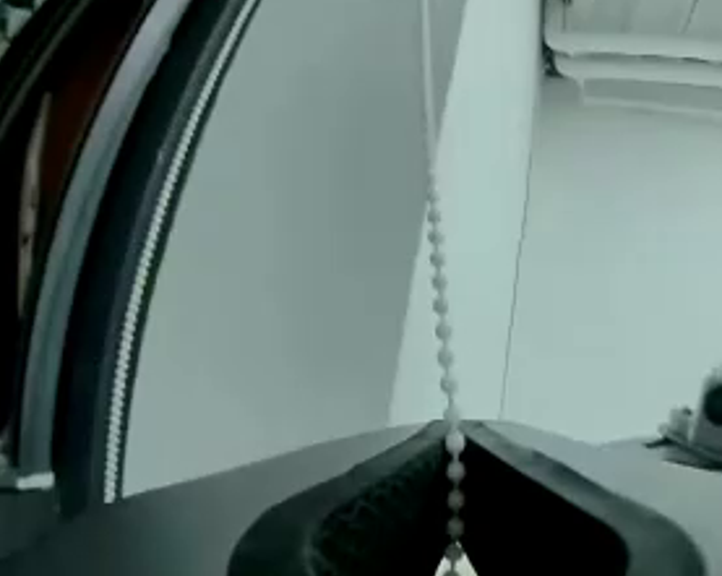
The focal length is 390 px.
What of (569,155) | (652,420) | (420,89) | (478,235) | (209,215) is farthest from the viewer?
(569,155)

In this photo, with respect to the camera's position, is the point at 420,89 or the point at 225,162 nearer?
the point at 420,89

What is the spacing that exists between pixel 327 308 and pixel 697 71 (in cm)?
188.3

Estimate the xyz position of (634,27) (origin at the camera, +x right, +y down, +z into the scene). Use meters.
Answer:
(1.315, -1.291, 1.379)

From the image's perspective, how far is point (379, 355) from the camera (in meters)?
0.247

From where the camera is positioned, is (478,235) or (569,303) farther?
(569,303)

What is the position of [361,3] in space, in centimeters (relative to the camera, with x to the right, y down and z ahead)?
(-1.0, -25.5, 30.5)

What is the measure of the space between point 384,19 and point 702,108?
197.5 centimetres

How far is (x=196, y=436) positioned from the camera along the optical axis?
0.301 m

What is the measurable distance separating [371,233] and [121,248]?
0.219m

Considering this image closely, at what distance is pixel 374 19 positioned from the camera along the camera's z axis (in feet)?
0.967

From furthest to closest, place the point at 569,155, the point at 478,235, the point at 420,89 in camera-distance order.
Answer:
the point at 569,155
the point at 478,235
the point at 420,89

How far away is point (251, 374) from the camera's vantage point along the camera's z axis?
0.939 feet

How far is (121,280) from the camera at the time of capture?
0.321 meters

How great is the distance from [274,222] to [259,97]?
128mm

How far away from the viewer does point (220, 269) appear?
0.315m

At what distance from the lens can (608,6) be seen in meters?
1.323

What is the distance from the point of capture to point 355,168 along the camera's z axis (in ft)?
0.903

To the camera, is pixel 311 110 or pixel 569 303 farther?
pixel 569 303

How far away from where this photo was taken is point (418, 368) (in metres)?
0.277

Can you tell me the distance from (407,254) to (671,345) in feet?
5.408

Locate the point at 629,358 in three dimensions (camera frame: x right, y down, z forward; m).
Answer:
(1.075, 0.322, 1.375)

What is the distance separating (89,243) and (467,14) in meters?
0.374
